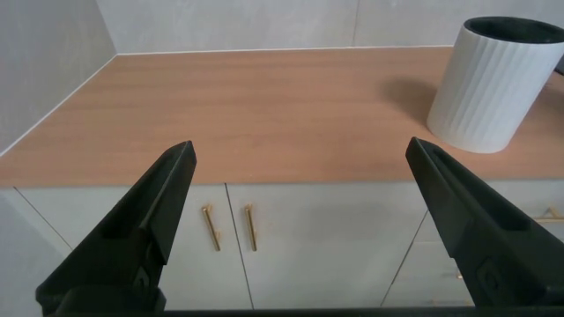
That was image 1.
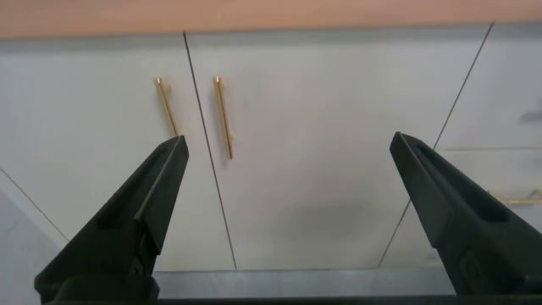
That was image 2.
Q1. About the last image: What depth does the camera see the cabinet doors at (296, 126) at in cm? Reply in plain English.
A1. The cabinet doors at (296, 126) appear at a camera distance of 45.3 cm.

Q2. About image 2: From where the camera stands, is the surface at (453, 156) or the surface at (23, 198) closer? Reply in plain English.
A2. In the depth comparison of the surface at (453, 156) and the surface at (23, 198), the closer one is the surface at (453, 156).

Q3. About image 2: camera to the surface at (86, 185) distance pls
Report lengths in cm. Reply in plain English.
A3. From the look of it, the surface at (86, 185) is 55.9 cm from the camera.

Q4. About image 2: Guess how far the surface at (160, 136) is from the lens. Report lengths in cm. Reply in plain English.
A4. The camera is separated from the surface at (160, 136) by 46.9 cm.

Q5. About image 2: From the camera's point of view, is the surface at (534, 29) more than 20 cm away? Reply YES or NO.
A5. YES

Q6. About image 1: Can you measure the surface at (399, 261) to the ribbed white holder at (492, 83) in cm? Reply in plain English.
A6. Measured in 3D, the distance from the surface at (399, 261) to the ribbed white holder at (492, 83) is 47.5 cm.

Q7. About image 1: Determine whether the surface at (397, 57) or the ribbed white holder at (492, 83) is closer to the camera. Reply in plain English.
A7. The surface at (397, 57) and the ribbed white holder at (492, 83) differ in depth, and the closer of them is the ribbed white holder at (492, 83).

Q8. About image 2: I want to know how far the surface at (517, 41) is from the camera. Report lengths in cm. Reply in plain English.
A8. The image puts the surface at (517, 41) at a depth of 36.3 cm.

